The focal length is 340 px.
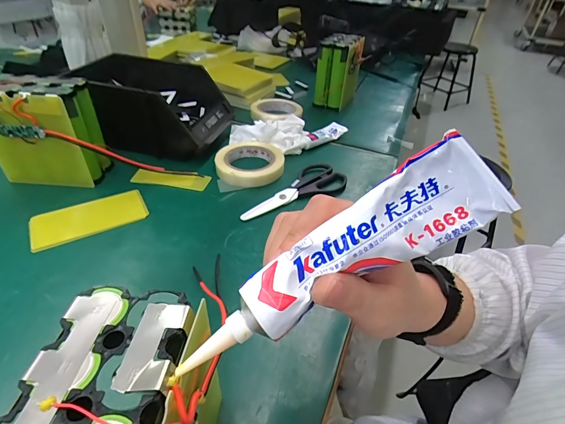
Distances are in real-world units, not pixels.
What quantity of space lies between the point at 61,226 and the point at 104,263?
0.099 meters

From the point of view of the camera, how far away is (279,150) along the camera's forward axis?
60.5cm

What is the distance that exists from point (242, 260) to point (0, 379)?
248mm

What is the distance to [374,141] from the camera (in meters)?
0.687

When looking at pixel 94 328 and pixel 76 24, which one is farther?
pixel 76 24

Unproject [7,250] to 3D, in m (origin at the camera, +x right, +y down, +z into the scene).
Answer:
(-0.334, 0.047, 0.416)

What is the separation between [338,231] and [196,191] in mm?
400

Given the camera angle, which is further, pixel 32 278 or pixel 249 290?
pixel 32 278

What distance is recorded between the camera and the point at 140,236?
1.471 feet

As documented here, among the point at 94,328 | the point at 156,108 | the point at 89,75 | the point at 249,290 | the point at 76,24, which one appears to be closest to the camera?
the point at 249,290

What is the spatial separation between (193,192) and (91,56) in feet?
1.157

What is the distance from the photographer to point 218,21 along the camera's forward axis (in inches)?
52.16

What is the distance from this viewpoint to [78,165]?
0.502m

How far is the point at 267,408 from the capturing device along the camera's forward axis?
0.957 feet

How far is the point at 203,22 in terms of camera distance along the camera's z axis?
1.629 meters

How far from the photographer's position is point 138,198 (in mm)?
498

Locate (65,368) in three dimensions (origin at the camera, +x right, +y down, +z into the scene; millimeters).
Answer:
(-109, 78, 171)

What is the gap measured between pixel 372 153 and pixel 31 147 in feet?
1.800

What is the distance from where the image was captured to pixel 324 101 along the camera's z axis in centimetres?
80.2

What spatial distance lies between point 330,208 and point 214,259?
270 millimetres

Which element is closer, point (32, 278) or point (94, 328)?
point (94, 328)

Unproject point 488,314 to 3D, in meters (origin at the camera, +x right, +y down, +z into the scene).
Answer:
(0.181, 0.090, 0.299)

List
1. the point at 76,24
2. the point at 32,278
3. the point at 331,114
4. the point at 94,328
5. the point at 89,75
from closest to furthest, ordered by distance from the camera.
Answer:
the point at 94,328
the point at 32,278
the point at 76,24
the point at 89,75
the point at 331,114
